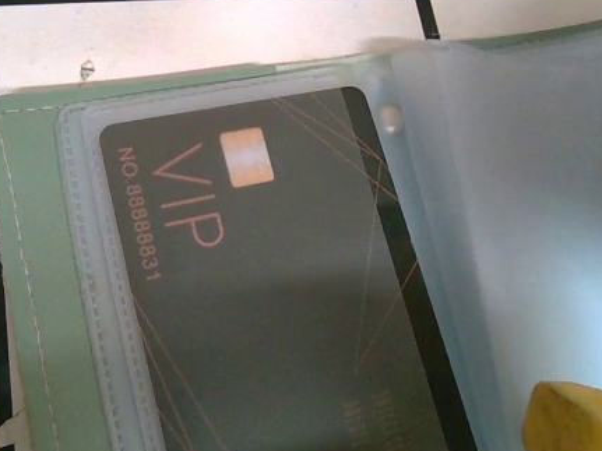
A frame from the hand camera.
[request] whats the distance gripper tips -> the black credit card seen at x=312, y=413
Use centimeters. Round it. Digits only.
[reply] 1
